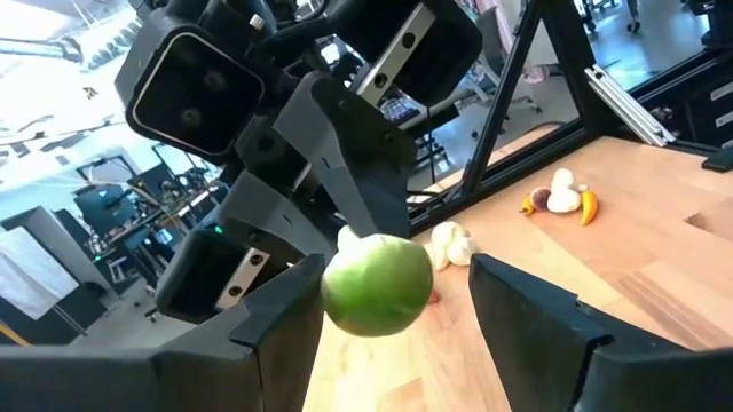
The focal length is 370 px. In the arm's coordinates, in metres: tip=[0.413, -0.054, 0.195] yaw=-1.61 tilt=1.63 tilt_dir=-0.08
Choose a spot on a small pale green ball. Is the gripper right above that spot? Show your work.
Small pale green ball: at (378, 285)
Where the gripper would land: (403, 274)
Error right in the picture ≈ -0.004 m
Error up in the picture ≈ -0.019 m
Picture right, in the arm's axes = (cos(yaw), sin(yaw)) = (cos(-1.61), sin(-1.61)) = (-0.039, -0.999)
Picture up, in the arm's axes = (-sin(yaw), cos(yaw)) = (0.999, -0.039)
Move = error right × picture right + error up × picture up = -0.004 × (-0.039, -0.999) + (-0.019) × (0.999, -0.039) = (-0.019, 0.005) m
New position = tip + move = (0.413, -0.054) + (-0.019, 0.005) = (0.394, -0.049) m
Length of the move = √((-0.019)² + 0.005²) = 0.01965 m
Lined up (within 0.02 m)? 0.01965 < 0.02, so yes
